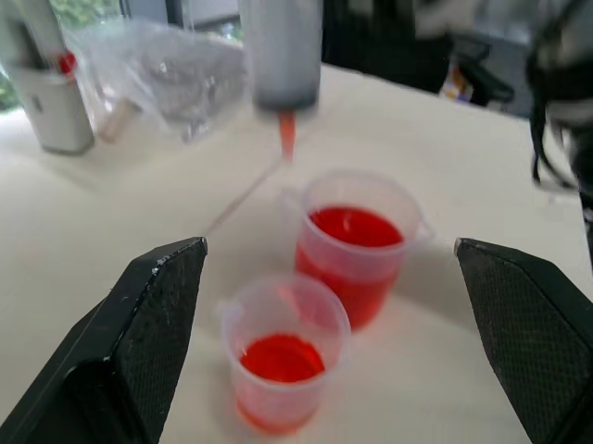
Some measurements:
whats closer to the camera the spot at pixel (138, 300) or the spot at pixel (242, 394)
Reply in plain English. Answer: The nearer to the camera, of the spot at pixel (138, 300) and the spot at pixel (242, 394), is the spot at pixel (138, 300).
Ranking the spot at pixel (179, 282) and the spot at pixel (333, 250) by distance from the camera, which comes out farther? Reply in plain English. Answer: Between the spot at pixel (179, 282) and the spot at pixel (333, 250), the more distant from the lens is the spot at pixel (333, 250).
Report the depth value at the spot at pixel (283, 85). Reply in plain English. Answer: The distance between the lens and the spot at pixel (283, 85) is 21 cm.
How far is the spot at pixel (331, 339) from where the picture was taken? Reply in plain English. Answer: The range from the camera to the spot at pixel (331, 339) is 24 cm.
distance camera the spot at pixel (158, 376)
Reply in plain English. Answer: Measured from the camera, the spot at pixel (158, 376) is 7 cm away.
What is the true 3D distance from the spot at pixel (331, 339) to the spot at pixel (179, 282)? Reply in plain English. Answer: A string stretched from the spot at pixel (331, 339) to the spot at pixel (179, 282) would measure 18 cm.
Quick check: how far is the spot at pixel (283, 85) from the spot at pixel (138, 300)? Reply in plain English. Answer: The spot at pixel (138, 300) lies at a distance from the spot at pixel (283, 85) of about 18 cm.
